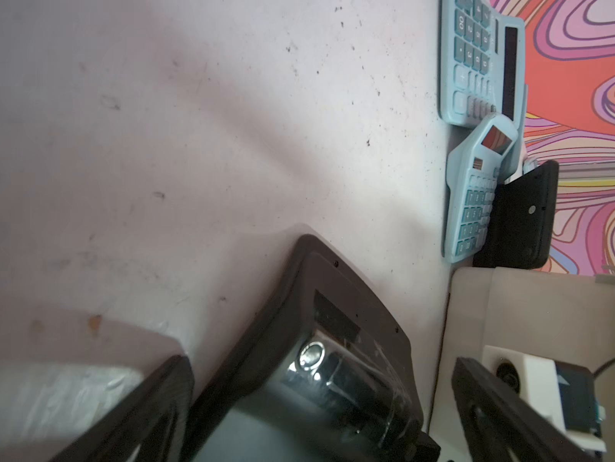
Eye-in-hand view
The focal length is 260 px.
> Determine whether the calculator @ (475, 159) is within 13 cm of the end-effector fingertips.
No
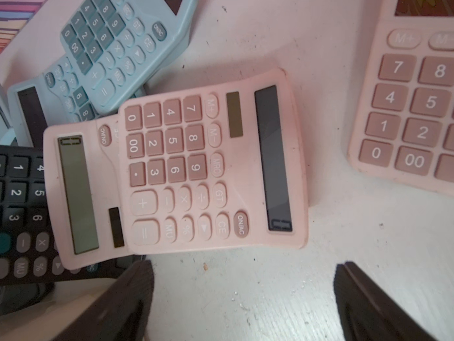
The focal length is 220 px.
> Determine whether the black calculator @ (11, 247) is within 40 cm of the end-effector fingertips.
Yes
